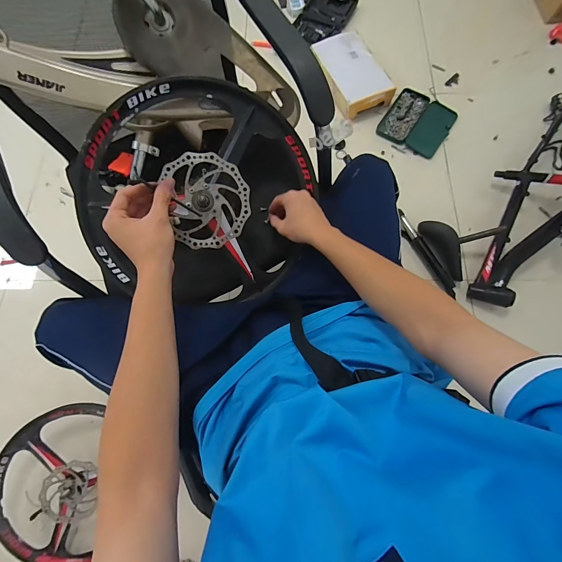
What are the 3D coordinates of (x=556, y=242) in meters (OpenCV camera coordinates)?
(0.913, -0.129, 1.024)

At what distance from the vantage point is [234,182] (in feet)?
1.677

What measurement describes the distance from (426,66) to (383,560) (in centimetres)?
159.3

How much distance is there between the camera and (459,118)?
1245 millimetres

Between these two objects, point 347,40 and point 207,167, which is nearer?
point 207,167

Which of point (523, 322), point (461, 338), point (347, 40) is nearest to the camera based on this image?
point (461, 338)

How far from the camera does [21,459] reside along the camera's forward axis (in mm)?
853

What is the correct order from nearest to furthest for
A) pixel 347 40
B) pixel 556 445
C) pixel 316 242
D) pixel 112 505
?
pixel 556 445 < pixel 112 505 < pixel 316 242 < pixel 347 40

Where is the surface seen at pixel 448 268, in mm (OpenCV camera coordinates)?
(539, -41, 993)

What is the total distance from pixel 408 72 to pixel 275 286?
1208 millimetres

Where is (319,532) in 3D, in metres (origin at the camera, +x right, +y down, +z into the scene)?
(0.028, 0.186, 0.228)

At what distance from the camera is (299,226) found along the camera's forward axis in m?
0.511

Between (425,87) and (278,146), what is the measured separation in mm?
1030

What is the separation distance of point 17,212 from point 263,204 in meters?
0.381

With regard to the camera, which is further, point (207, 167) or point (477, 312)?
point (477, 312)

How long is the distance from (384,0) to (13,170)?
1670 millimetres

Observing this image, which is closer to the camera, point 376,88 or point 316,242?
point 316,242

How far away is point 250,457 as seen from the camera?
322mm

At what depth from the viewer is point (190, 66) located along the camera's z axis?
0.536m

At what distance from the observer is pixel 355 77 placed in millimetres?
1221

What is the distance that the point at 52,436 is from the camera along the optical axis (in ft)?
2.780

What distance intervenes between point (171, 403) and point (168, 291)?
0.134 meters

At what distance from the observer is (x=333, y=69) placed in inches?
48.74
